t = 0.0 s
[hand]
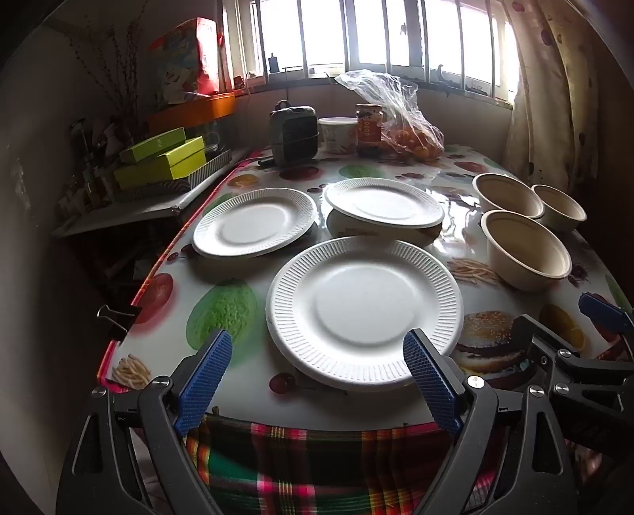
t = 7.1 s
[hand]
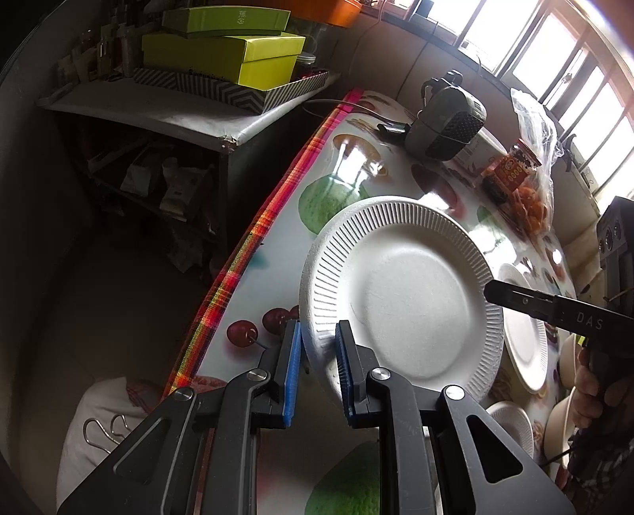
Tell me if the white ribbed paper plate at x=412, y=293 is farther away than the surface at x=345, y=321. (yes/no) yes
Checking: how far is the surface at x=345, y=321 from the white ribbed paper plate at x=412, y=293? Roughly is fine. I get 7 cm.
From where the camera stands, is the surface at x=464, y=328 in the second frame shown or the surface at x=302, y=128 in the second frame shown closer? The surface at x=464, y=328 in the second frame shown, it seems.
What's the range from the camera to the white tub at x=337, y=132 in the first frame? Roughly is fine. Somewhere near 54 cm.
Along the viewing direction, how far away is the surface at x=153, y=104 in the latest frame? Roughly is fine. The camera is 24 cm from the surface at x=153, y=104 in the latest frame.
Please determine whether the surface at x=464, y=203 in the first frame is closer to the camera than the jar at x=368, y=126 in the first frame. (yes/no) yes
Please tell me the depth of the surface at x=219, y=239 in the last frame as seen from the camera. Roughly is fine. It's roughly 46 cm from the lens.
